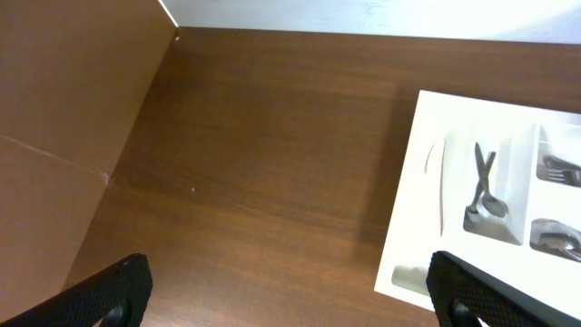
What's the z-distance of pixel (290, 252) from the camera? -> 50.2 centimeters
How far from the camera would you say pixel (235, 152) is? -> 59.2 centimeters
What is the direct line distance between pixel (278, 94) and pixel (89, 192)? -> 43.2 centimeters
Pixel (89, 192) or pixel (2, 207): which one is nearer the camera? -> pixel (2, 207)
